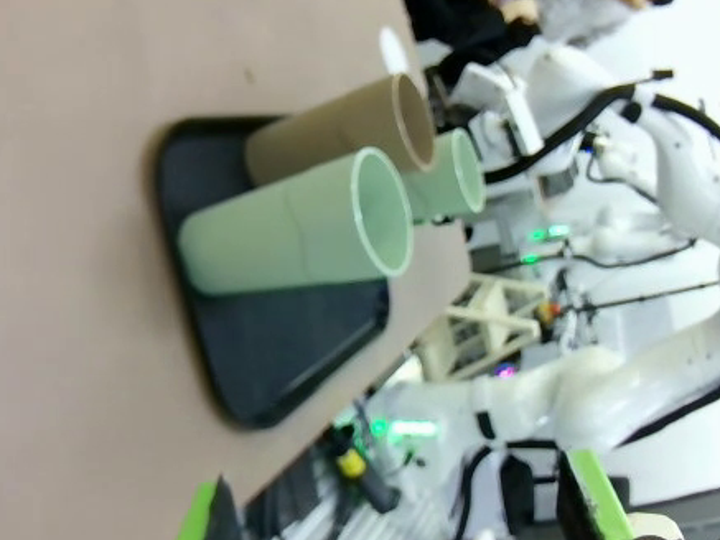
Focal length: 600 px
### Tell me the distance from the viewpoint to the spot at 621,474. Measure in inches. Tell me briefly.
Around 119.0 inches.

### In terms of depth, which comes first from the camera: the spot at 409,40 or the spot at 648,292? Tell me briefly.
The nearer one is the spot at 409,40.

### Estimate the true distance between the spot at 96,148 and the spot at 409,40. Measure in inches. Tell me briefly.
Just about 31.3 inches.

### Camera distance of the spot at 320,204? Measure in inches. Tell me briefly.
15.0 inches from the camera.

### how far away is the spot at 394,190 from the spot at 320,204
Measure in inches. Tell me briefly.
About 3.1 inches.

